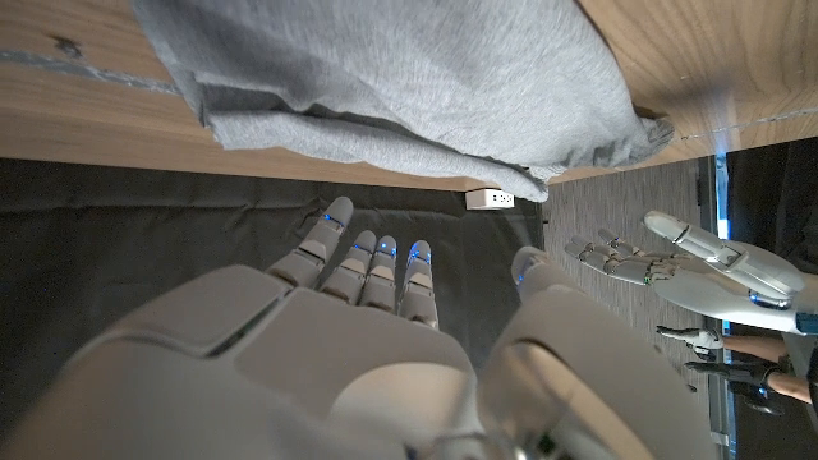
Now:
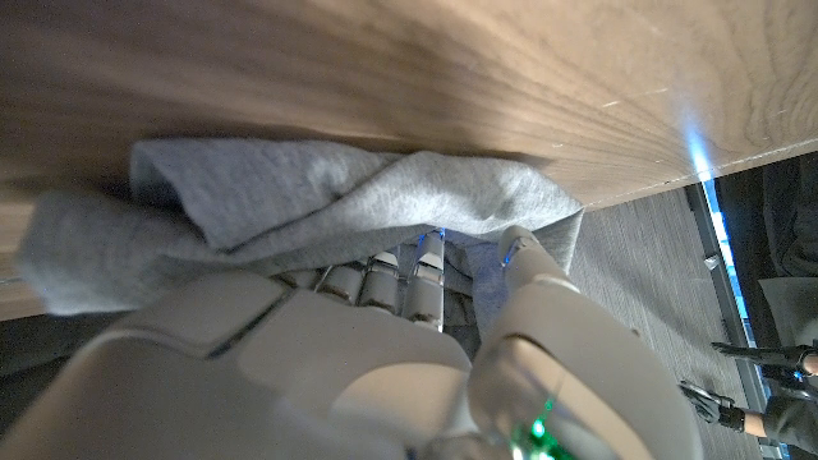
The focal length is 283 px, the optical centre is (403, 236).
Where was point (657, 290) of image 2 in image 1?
hidden
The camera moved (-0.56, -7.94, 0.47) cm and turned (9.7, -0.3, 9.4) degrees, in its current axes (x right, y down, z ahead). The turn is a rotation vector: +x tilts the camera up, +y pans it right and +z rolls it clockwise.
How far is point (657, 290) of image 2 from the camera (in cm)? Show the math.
In image 1: hidden, so can't triangulate
Estimated depth ≈ 153.9 cm
